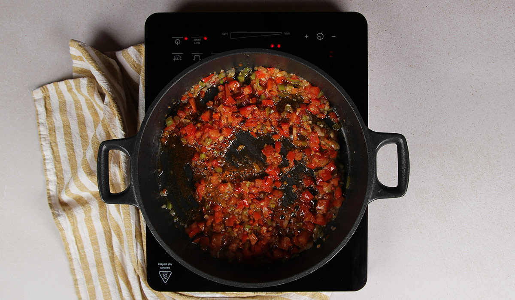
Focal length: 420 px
| viewer distance to the pan handle located at column 401, row 164 | 0.49 meters. |
| the cast iron pan located at column 180, row 180 distance from viewpoint | 0.57 meters. |
| pixel column 210, row 165 depth estimate | 0.57 meters. |
| estimated depth of the black glass cooktop surface located at column 260, row 33 | 0.55 meters. |
| real distance the pan handle located at column 401, row 164 to the cast iron pan located at column 180, row 180 | 0.29 meters. |
